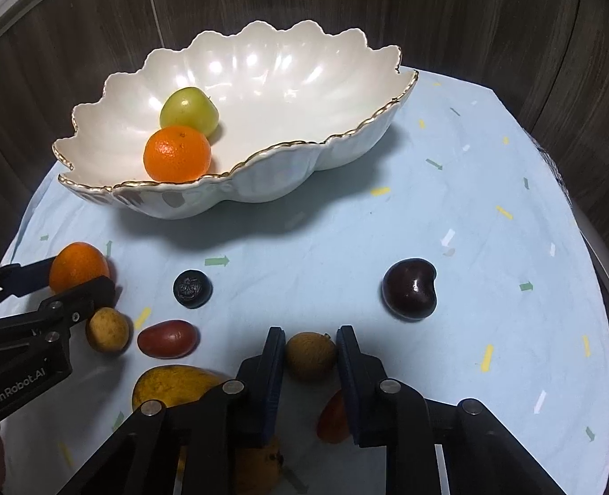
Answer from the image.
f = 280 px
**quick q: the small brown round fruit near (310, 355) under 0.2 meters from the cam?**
yes

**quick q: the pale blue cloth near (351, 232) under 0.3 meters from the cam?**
yes

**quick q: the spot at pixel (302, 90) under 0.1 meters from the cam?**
no

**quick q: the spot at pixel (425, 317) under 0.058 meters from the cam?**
no

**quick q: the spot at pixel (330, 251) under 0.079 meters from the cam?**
no

